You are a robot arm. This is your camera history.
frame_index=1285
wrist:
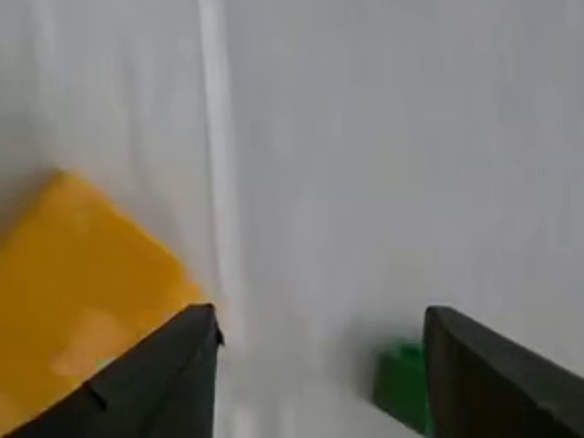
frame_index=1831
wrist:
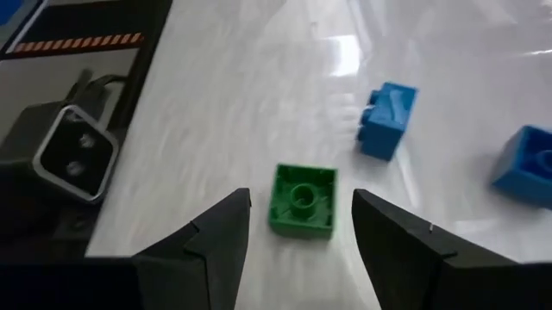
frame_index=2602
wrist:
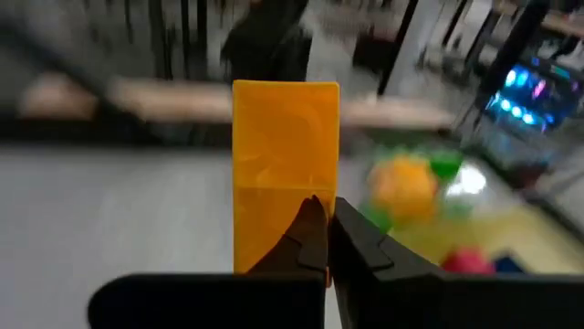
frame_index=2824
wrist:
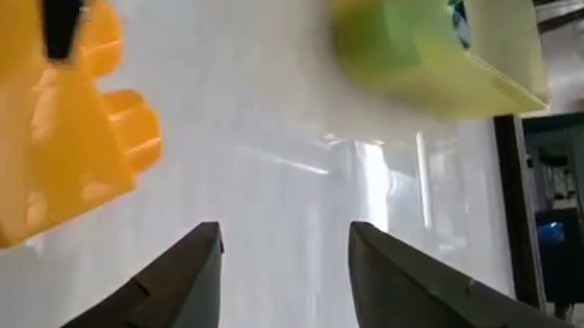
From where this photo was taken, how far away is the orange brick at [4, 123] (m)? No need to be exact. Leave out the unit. 0.11
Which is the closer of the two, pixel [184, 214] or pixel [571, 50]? pixel [184, 214]
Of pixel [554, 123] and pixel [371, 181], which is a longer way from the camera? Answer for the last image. pixel [554, 123]
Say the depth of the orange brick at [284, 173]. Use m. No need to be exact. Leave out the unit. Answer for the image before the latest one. 0.10
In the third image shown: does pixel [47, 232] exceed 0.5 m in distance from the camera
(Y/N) N
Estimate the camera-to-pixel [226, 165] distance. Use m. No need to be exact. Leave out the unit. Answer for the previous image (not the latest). 0.38
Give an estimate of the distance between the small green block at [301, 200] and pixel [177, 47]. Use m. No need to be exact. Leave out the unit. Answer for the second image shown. 0.21
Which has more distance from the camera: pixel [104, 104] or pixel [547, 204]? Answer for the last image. pixel [547, 204]
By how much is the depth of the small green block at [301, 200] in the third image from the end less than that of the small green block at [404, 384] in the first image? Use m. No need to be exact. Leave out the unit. 0.07
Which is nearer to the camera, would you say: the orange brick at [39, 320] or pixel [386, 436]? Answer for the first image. orange brick at [39, 320]
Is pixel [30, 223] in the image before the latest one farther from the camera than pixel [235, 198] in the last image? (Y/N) Y
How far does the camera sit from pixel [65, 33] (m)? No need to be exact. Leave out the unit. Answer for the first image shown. 0.18
